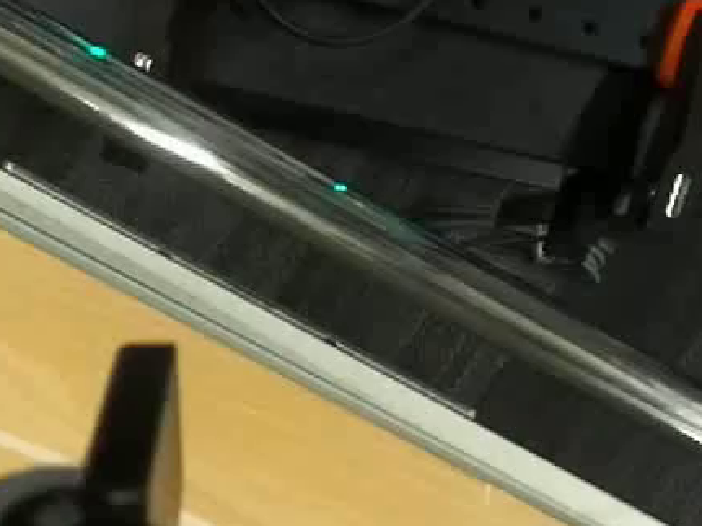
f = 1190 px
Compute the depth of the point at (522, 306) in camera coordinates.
0.398 m

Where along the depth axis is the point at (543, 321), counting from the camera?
0.399 m

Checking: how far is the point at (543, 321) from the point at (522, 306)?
0.009 m

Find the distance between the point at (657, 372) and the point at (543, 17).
0.168 m

